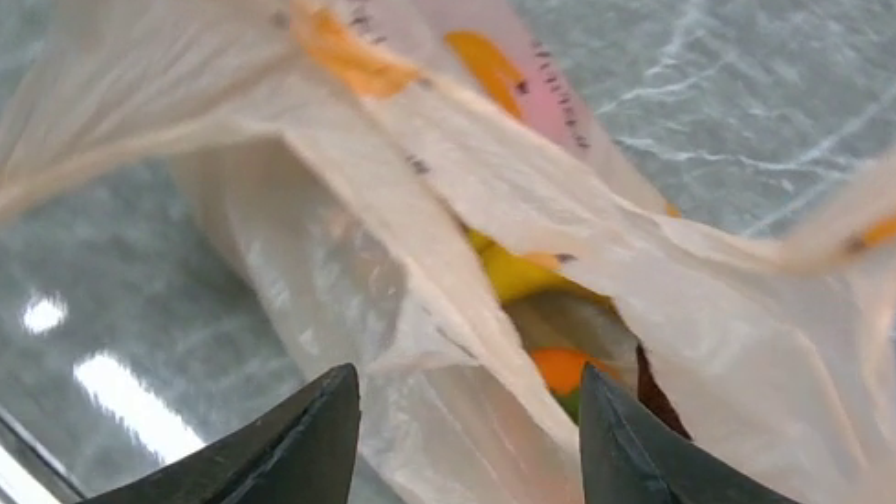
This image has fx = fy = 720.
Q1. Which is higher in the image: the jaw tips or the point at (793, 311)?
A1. the point at (793, 311)

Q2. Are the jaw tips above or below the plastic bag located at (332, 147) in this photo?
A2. below

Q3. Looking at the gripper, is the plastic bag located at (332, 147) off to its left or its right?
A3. left

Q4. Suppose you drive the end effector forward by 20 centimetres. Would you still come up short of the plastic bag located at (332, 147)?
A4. no

